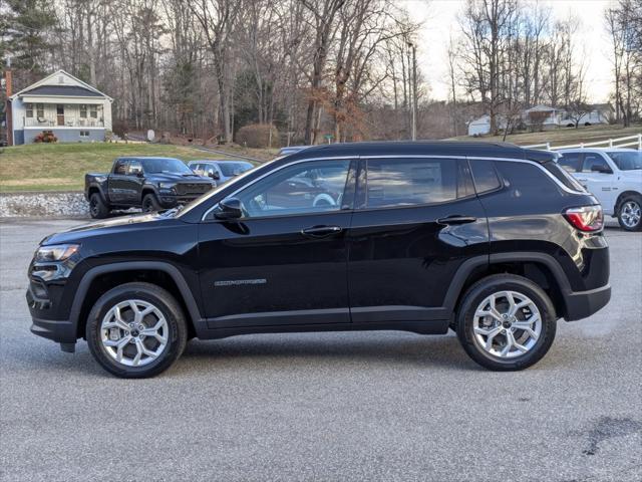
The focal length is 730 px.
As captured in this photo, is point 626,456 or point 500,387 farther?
point 500,387

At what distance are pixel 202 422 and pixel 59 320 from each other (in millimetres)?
1802

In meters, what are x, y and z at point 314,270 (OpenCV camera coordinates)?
(-0.05, 0.24, 5.93)

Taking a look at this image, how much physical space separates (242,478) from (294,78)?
148ft

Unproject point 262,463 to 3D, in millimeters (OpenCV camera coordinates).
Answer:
(-343, 1297, 4285)

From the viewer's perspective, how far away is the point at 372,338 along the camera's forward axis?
732 cm

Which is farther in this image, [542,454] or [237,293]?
[237,293]

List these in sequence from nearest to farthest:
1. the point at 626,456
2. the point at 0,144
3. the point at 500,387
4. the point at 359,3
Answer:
the point at 626,456 → the point at 500,387 → the point at 359,3 → the point at 0,144

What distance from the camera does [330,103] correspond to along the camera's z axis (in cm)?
4350

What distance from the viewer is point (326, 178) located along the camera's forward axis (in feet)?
20.0

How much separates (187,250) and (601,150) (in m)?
13.8

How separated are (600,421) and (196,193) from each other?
17.6 meters

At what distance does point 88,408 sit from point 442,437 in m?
2.56

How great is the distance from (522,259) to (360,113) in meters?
39.3

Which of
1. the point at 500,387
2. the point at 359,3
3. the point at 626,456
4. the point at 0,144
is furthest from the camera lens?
the point at 0,144

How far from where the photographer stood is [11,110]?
62.9 m

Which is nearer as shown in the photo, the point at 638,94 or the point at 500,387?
the point at 500,387

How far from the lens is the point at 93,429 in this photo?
489cm

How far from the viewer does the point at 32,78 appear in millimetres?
79125

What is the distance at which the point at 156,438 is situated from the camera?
4.71m

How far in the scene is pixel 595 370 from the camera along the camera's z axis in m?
6.05

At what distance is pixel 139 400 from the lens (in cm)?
551

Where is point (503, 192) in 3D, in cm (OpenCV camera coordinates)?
(150, -40, 607)
